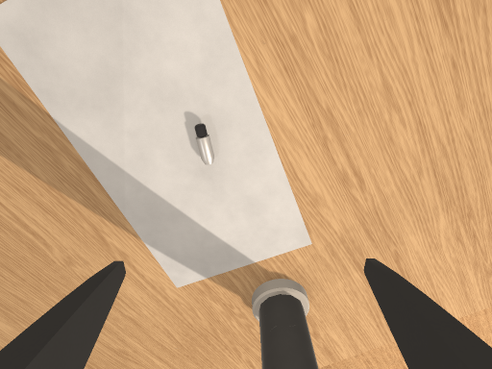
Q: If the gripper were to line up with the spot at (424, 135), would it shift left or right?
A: Right
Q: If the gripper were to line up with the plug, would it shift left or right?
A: Left
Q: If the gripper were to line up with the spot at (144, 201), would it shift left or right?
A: Left
